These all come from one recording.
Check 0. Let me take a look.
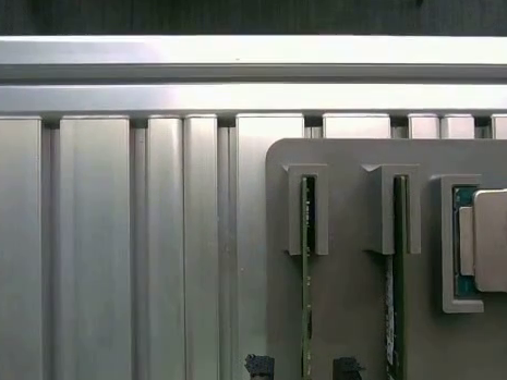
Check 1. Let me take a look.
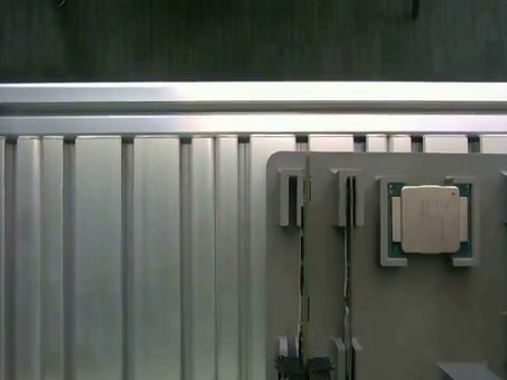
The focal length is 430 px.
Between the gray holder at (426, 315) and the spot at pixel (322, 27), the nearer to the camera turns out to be the gray holder at (426, 315).
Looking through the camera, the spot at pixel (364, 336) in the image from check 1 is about 277 millimeters away.
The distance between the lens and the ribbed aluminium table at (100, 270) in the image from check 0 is 193 millimeters.
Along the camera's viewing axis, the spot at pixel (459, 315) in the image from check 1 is 276 millimeters out.
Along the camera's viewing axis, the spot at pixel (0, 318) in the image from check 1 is 295 millimeters out.
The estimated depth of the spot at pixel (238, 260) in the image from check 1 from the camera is 291 millimeters.
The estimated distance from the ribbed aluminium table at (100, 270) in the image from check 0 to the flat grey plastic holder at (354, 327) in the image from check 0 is 115 millimeters.
